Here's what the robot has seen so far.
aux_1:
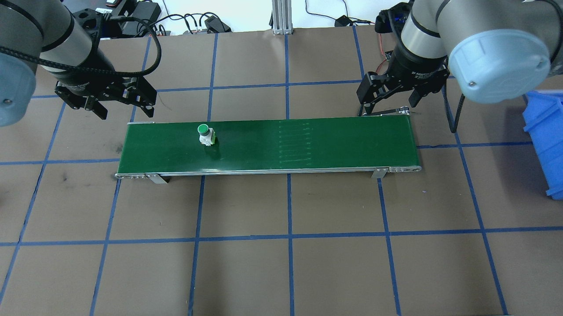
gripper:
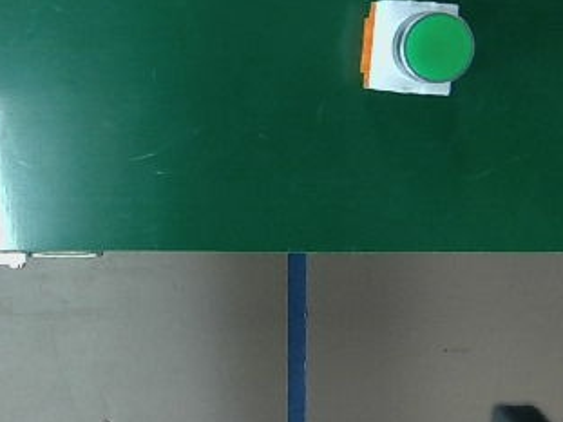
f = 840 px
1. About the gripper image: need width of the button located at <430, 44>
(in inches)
1.1 inches
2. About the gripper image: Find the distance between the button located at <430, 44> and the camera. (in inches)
13.1 inches
